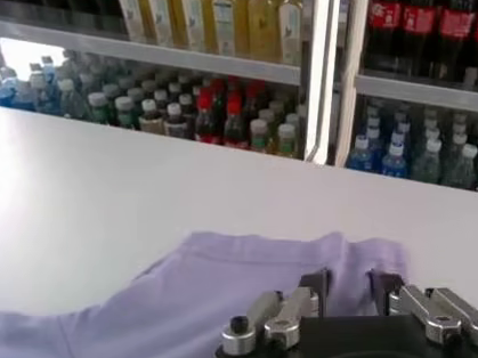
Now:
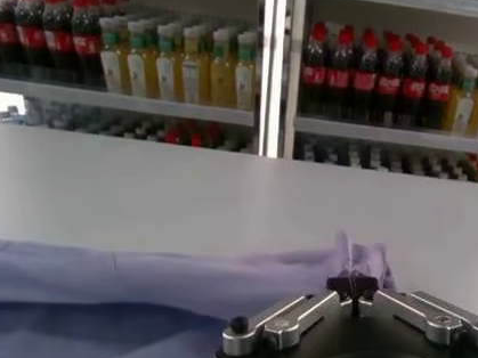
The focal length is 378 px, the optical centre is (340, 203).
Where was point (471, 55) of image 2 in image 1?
out of view
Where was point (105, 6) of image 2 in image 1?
out of view
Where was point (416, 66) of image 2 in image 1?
out of view
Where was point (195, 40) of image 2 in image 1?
out of view
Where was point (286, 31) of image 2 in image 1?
out of view
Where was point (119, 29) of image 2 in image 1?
out of view
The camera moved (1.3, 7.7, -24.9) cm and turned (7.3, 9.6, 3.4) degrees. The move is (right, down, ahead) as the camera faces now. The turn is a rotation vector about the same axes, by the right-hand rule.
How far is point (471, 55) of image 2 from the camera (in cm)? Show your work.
In image 1: out of view, so can't triangulate
Depth: about 133.0 cm
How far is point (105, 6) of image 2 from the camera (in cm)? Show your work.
In image 1: out of view, so can't triangulate
Depth: about 103.5 cm
